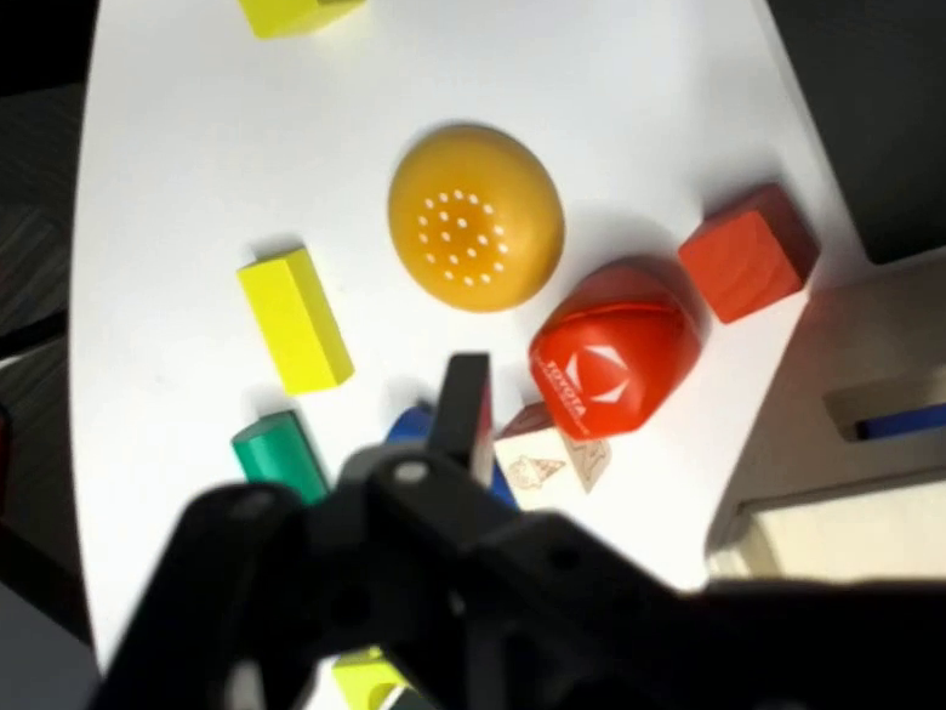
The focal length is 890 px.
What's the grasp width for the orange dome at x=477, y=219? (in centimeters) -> 6.8cm or so.
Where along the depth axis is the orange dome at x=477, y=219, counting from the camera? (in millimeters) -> Depth: 302mm.
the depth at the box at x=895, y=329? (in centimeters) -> Close to 22.3cm.
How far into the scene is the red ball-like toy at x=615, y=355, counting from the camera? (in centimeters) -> About 26.9cm from the camera.
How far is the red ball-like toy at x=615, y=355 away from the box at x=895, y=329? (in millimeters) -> I'd say 82mm.
